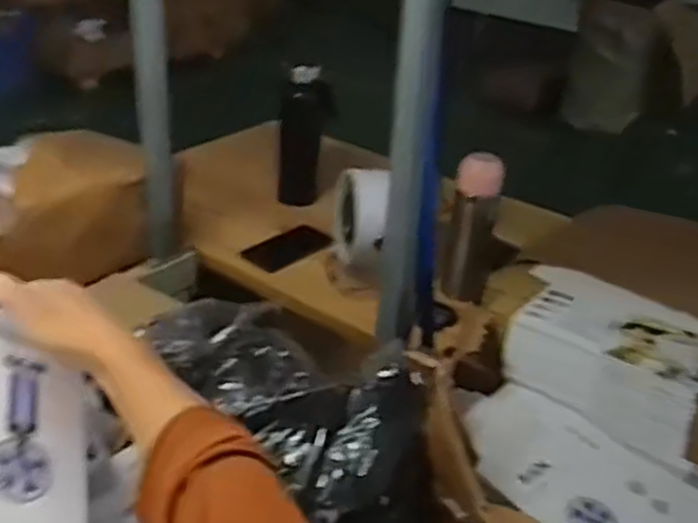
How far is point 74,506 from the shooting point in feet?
1.671

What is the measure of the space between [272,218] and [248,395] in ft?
2.152

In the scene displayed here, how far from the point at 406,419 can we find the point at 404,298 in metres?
0.185

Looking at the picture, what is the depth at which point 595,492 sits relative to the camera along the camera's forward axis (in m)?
0.745

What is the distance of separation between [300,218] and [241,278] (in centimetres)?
21.3

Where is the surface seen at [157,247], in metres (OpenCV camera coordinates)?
(-0.293, -0.022, 1.144)

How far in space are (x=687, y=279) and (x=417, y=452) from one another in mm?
426

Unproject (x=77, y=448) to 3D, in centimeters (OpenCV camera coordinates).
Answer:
(-19.6, 13.5, 53.9)

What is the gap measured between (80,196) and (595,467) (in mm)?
721

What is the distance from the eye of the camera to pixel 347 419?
74.1 cm

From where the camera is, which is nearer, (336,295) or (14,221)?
(14,221)

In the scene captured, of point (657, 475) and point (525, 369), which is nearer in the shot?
point (657, 475)

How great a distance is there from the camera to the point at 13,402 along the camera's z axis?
0.524 metres

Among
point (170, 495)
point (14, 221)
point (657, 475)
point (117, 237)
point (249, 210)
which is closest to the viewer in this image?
point (170, 495)

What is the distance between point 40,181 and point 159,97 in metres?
0.198

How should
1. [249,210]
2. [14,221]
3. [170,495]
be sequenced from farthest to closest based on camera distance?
[249,210], [14,221], [170,495]

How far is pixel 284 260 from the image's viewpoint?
1.235m

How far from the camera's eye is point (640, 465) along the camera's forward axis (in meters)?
0.726

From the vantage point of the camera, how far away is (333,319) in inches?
43.90

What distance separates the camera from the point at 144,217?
1.114 meters

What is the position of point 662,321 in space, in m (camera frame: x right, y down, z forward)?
(0.317, 0.061, 0.810)

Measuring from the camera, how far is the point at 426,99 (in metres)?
0.781
